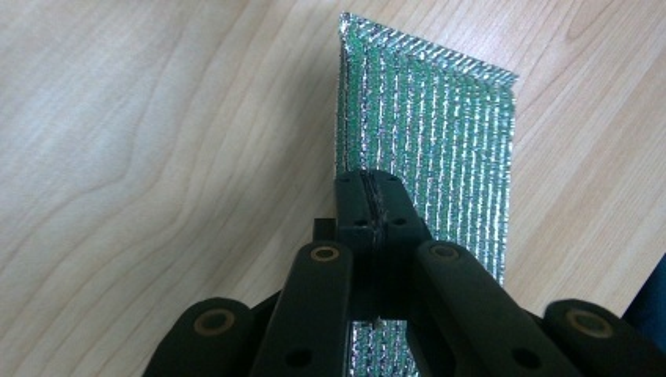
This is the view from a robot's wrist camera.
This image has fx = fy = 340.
Operator: Find the real distance, not the image one, between the flat foil pouch at column 428, row 124 and the point at column 341, row 172. Answer in m. Leave out the unit.
Robot: 0.039
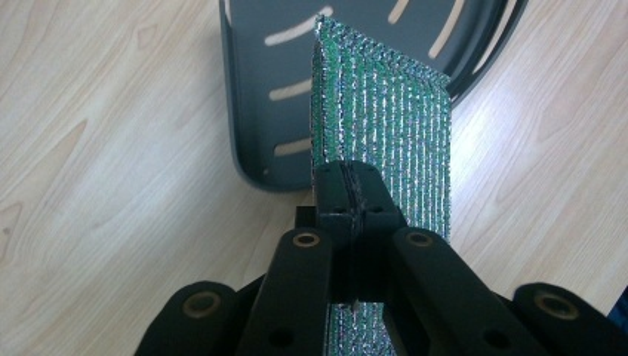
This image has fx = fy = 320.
Operator: Find the real distance, not the image one, between the point at column 458, row 134 and the tray at column 252, row 111. Answer in m. Leave out the unit.
Robot: 0.154
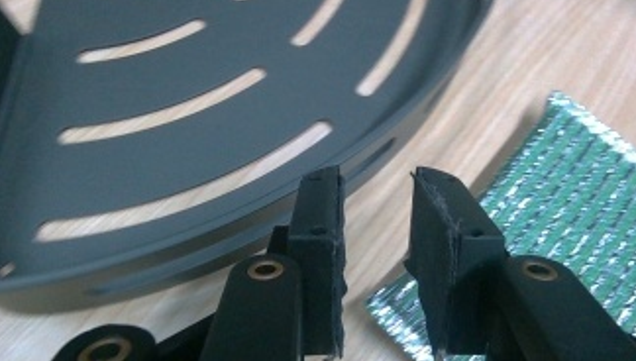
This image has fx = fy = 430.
Operator: Find the real distance, not the image one, between the pouch at column 599, row 220 and the point at column 507, row 316. Answer in m. Leave out the unit.
Robot: 0.124
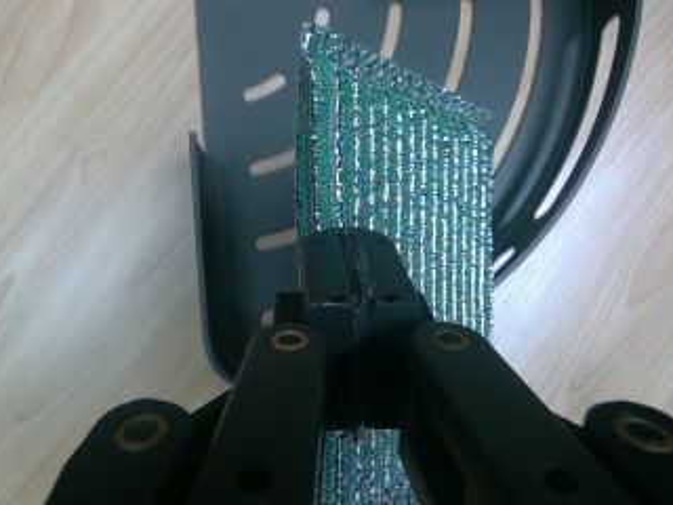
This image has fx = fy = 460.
Operator: Find the real distance, not the image one, between the point at column 259, row 346 and the dark slotted tray at column 234, row 127. Answer in m. Leave out the unit.
Robot: 0.194
